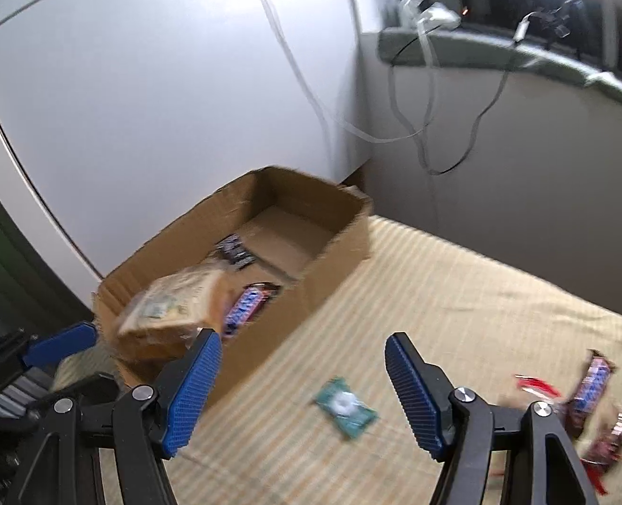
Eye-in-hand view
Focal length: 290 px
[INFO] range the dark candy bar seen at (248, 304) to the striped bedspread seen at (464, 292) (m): 0.20
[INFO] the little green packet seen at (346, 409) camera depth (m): 0.19
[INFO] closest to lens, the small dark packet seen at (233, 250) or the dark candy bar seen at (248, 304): dark candy bar
